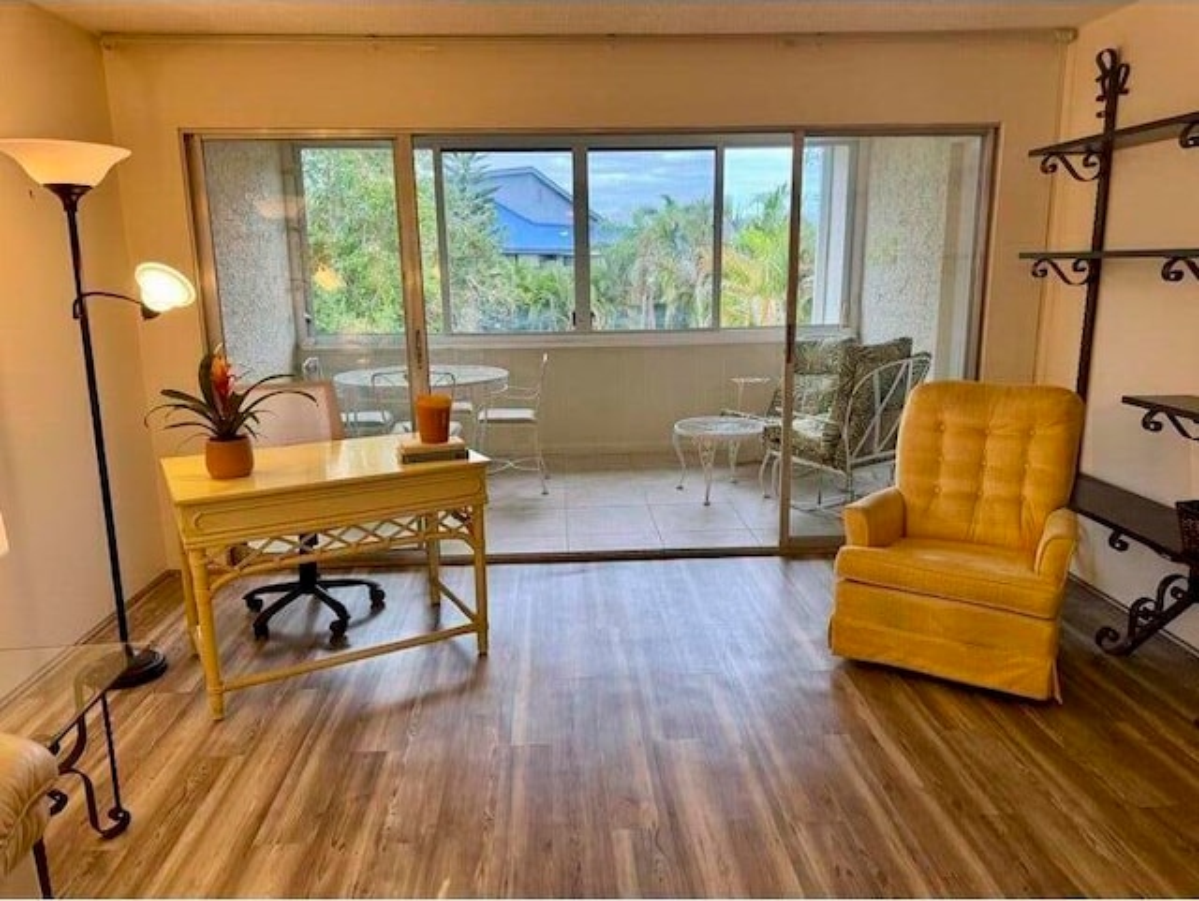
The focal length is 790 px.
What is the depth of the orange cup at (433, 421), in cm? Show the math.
Endpoints: (433, 392), (433, 444)
Physical span ≈ 18.8 cm
Apparent span = 444 - 392 = 52 px
Distance from the camera = focal length · physical span / apparent span = 790 · 18.8 / 52 = 285.6 cm
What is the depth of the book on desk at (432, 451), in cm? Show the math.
Endpoints: (397, 451), (467, 445)
Physical span ≈ 24.8 cm
Apparent span = √((467 - 397)² + (451 - 445)²) = 70 px
Distance from the camera = focal length · physical span / apparent span = 790 · 24.8 / 70 = 279.9 cm
